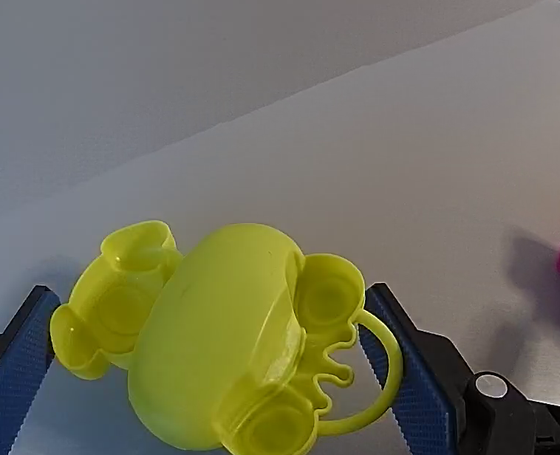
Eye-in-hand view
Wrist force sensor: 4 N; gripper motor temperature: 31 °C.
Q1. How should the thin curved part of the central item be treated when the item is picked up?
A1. Gently, without bending or pulling it

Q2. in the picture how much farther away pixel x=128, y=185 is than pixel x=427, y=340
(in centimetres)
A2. 7.7

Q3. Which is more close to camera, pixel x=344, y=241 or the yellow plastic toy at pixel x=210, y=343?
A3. yellow plastic toy at pixel x=210, y=343

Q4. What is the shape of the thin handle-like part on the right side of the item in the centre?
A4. A curved loop

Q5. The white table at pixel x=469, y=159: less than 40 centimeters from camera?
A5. yes

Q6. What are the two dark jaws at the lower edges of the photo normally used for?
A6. They are normally used for gripping and holding objects.

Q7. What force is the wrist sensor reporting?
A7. The wrist sensor is reporting a force of 4 N.

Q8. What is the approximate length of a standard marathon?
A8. About 42.2 kilometres

